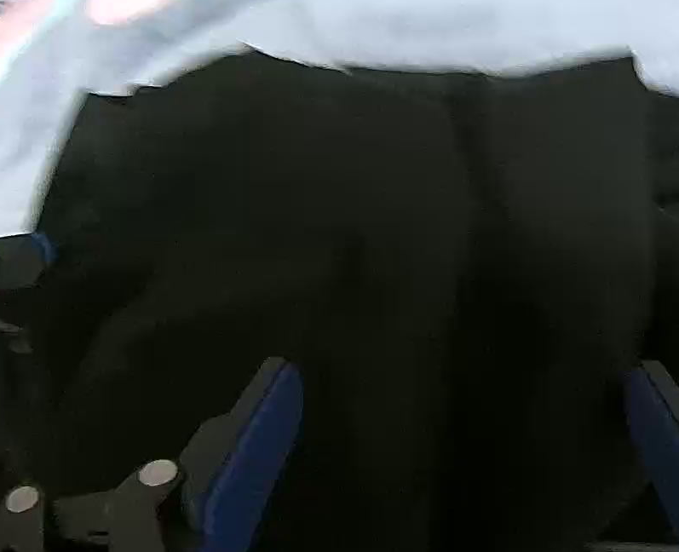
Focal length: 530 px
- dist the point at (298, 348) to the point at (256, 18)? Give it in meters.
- Estimated: 0.277 m.
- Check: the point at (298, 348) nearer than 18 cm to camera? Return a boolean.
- true
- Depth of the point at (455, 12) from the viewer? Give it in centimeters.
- Its depth is about 27.1 cm.
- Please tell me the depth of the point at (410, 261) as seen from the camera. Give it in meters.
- It's about 0.138 m away.
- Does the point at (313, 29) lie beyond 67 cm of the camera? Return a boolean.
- false
